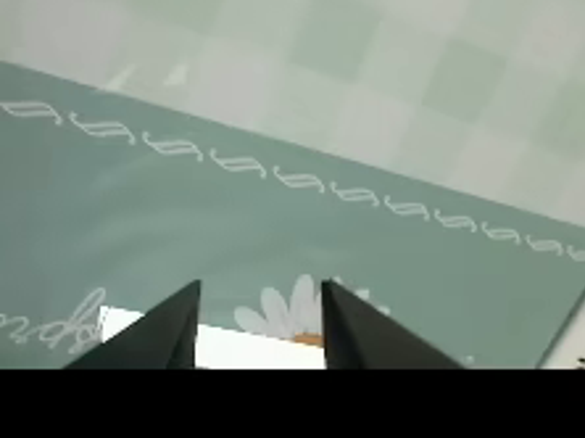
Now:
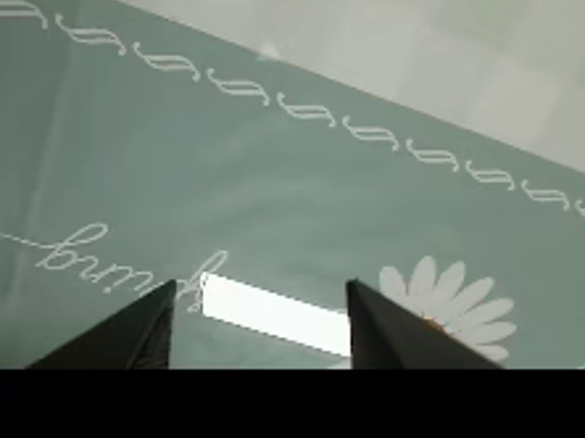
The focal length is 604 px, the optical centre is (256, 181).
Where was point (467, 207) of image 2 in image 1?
[337, 225]
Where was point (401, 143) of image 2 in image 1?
[269, 171]
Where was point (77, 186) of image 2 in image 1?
out of view
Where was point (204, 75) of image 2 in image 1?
[66, 119]
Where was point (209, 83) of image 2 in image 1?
[72, 126]
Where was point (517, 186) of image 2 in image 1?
[381, 201]
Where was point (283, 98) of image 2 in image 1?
[148, 137]
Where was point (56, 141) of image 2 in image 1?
out of view
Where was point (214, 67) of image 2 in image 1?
[77, 111]
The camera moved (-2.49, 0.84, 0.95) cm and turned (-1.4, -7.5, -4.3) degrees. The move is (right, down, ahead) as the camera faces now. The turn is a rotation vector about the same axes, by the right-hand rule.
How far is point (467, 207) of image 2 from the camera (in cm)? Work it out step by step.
Same point in image 1: (337, 225)
Lens distortion: small
Without the rotation = (337, 225) rotated by (1.4, 7.5, 4.3) degrees = (416, 220)
Parallax in x = 416 - 467 = -51 px
Pixels from centre = 416 - 256 = 160 px
Depth = (focal length · move right - pixels from centre · move ahead) / parallax = (604 · (-2.49) - 160 · 0.95) / (-51) = (-1503.96 - 152) / (-51) = -1655.96 / (-51) = 32.5 cm
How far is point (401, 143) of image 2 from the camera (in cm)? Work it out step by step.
Same point in image 1: (269, 171)
Lens distortion: small
Without the rotation = (269, 171) rotated by (1.4, 7.5, 4.3) degrees = (350, 160)
Parallax in x = 350 - 401 = -51 px
Pixels from centre = 350 - 256 = 94 px
Depth = (focal length · move right - pixels from centre · move ahead) / parallax = (604 · (-2.49) - 94 · 0.95) / (-51) = (-1503.96 - 89.3) / (-51) = -1593.26 / (-51) = 31.2 cm
